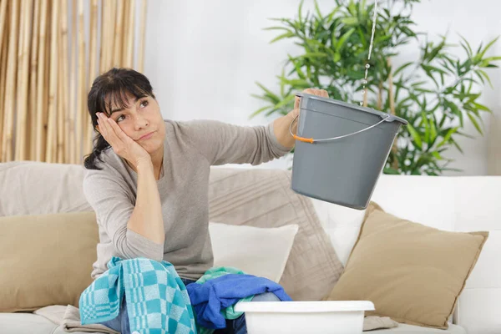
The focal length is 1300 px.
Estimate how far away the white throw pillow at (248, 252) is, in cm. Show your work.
Endpoints: (209, 228), (298, 230)
Actual size ≈ 31.4 cm
Size in pixels = √((298 − 209)² + (230 − 228)²) = 89 px
Depth = focal length × actual size / size in pixels = 1300 × 31.4 / 89 = 458.7 cm
